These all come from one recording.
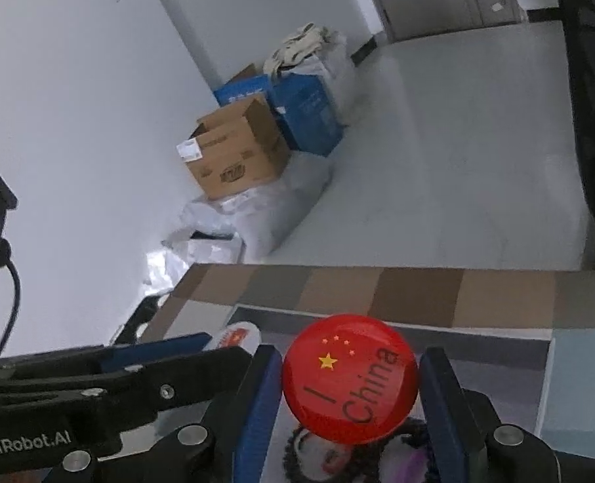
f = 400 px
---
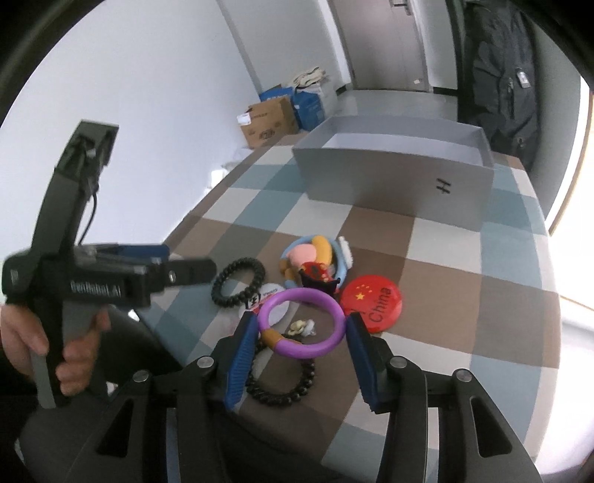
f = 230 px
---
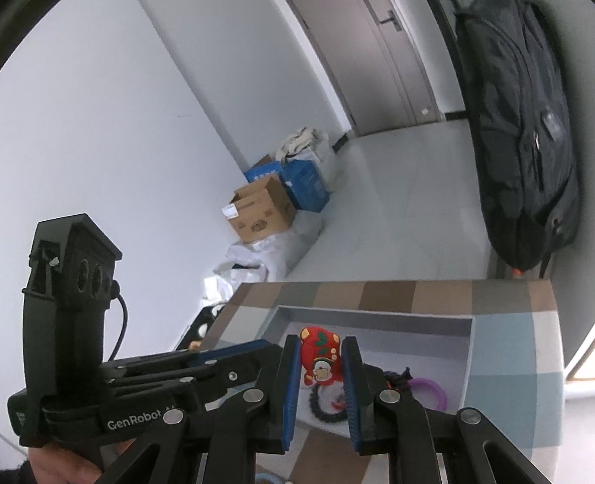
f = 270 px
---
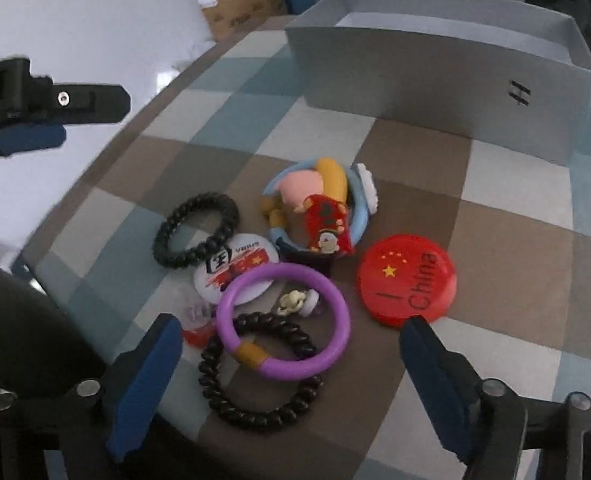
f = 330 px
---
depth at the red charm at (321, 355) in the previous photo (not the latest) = 0.114 metres
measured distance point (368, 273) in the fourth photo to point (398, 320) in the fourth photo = 0.024 metres
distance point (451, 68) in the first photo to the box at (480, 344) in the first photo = 1.774 metres
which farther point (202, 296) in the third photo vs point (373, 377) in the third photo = point (202, 296) in the third photo
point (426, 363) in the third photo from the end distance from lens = 0.114 metres
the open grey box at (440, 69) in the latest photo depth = 0.145 metres
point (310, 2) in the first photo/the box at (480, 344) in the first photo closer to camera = the box at (480, 344) in the first photo
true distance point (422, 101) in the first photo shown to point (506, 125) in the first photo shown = 0.439 metres
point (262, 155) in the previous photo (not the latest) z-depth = 1.541 metres
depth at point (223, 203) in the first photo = 1.200 metres
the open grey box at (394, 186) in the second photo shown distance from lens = 0.175 metres
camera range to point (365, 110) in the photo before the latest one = 2.189 metres
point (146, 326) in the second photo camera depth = 0.192 metres
